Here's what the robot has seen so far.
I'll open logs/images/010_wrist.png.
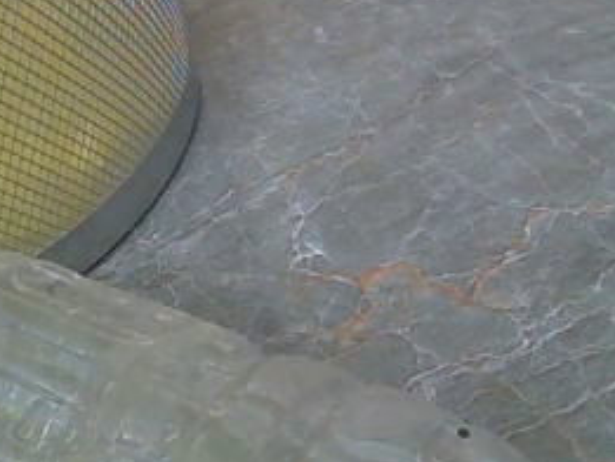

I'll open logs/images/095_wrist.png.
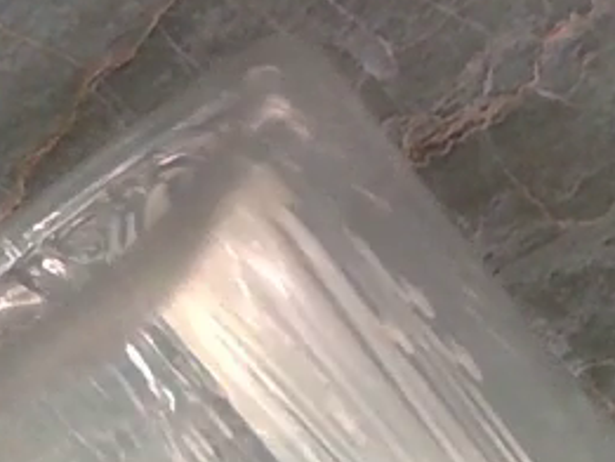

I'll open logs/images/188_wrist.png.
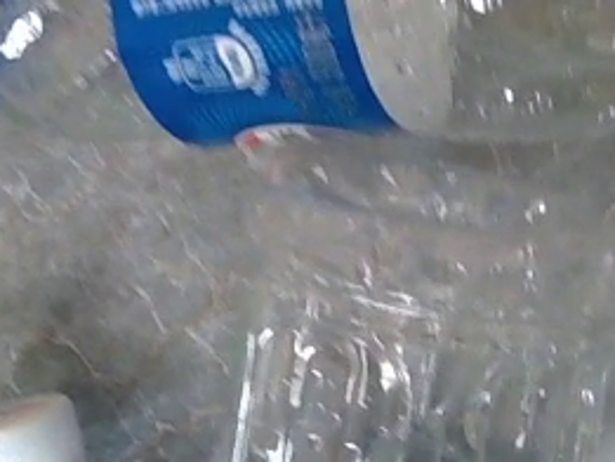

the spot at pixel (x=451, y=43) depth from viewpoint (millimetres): 130
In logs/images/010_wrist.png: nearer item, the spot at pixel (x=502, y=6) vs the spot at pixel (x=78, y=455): spot at pixel (x=78, y=455)
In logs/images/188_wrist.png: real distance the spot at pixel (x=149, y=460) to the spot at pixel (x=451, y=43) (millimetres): 135
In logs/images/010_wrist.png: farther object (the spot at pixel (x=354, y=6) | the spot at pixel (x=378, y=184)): spot at pixel (x=354, y=6)
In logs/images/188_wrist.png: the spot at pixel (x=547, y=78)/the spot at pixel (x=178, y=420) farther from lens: spot at pixel (x=178, y=420)
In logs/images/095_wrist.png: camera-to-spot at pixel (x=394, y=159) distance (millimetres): 123
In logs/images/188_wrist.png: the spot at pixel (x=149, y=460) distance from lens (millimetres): 222
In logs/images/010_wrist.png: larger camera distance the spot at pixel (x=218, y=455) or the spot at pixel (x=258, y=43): spot at pixel (x=258, y=43)
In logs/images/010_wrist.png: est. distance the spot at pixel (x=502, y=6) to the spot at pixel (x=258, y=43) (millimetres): 89
